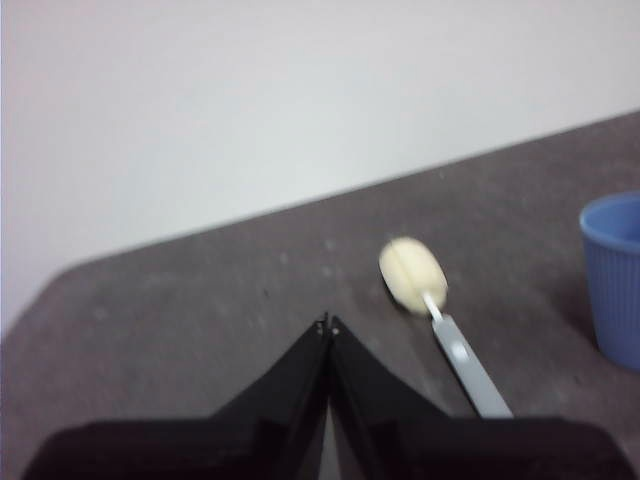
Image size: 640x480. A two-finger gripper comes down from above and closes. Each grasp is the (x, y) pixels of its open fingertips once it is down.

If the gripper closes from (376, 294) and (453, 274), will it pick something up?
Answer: Yes

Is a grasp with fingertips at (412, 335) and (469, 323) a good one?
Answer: Yes

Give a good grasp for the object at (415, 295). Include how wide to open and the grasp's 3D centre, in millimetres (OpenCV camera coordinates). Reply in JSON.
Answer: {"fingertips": [[419, 340], [461, 326]], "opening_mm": 40, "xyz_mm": [97, 80, 392]}

